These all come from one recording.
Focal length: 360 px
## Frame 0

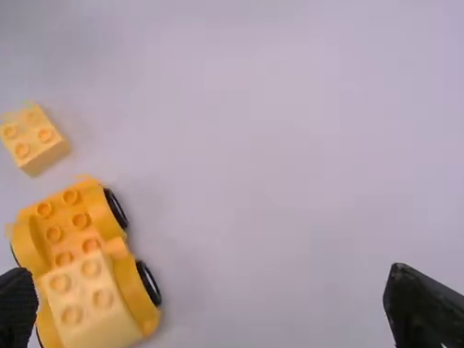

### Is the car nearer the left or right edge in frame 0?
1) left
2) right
1) left

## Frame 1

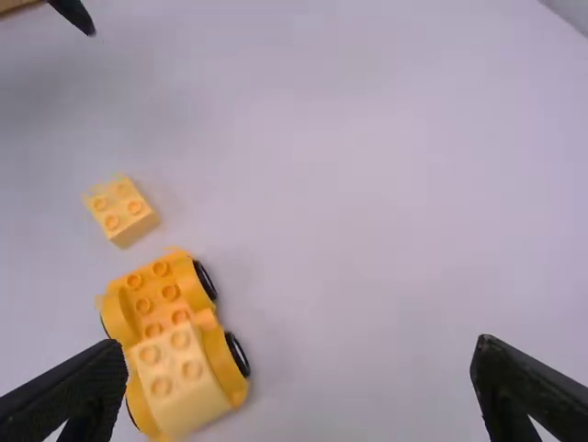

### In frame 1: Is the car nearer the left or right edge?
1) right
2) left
2) left

